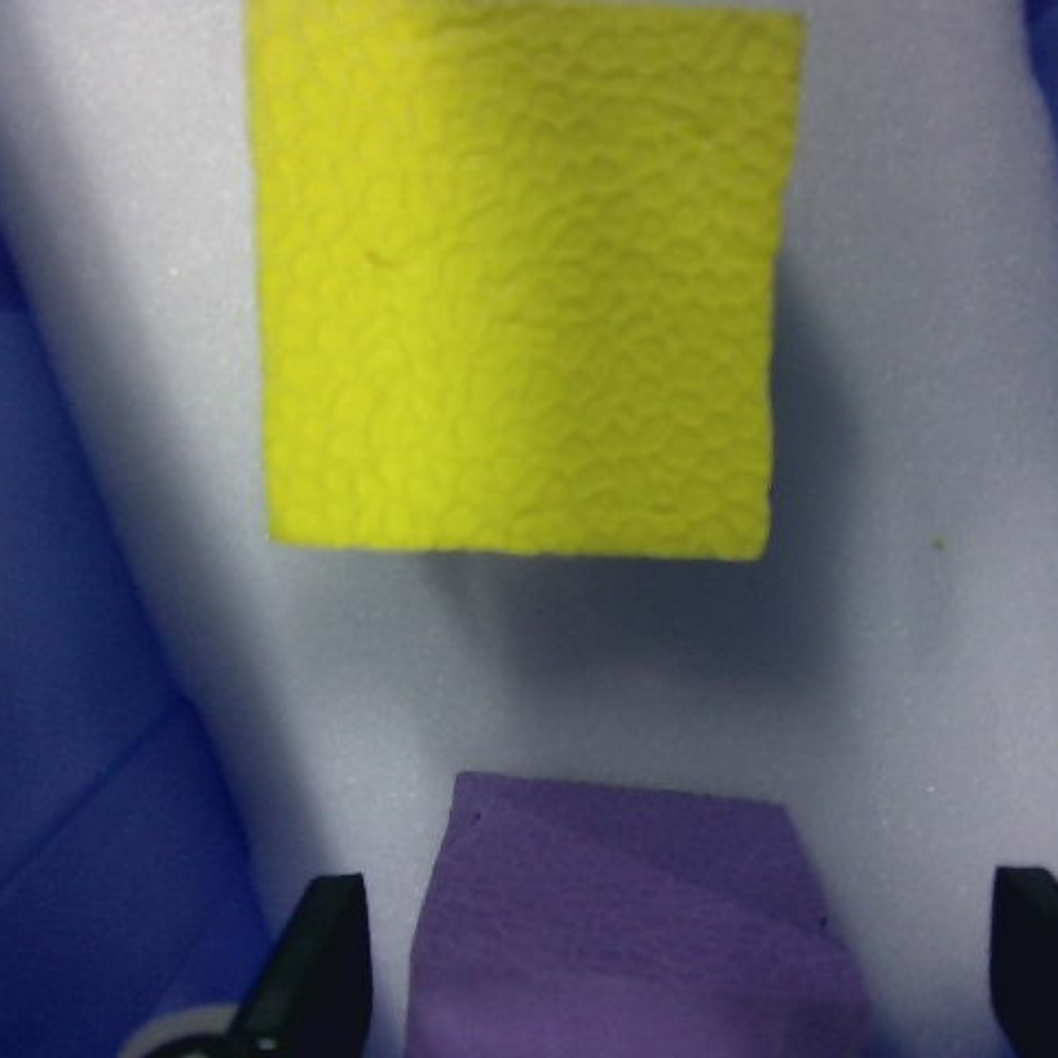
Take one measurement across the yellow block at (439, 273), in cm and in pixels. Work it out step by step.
Actual size ~ 5.8 cm
Edges: (258, 268), (773, 284)
Apparent size = sqrt((773 - 258)**2 + (284 - 268)**2) = 515 px
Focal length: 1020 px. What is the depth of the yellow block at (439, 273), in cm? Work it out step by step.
Depth = focal length * actual size / apparent size = 1020 * 5.8 / 515 = 11.5 cm
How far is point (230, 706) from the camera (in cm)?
19.1
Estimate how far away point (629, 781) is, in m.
0.196
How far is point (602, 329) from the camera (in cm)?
11.6
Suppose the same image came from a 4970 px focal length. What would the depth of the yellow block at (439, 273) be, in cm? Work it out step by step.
Depth = focal length * actual size / apparent size = 4970 * 5.8 / 515 = 56.0 cm
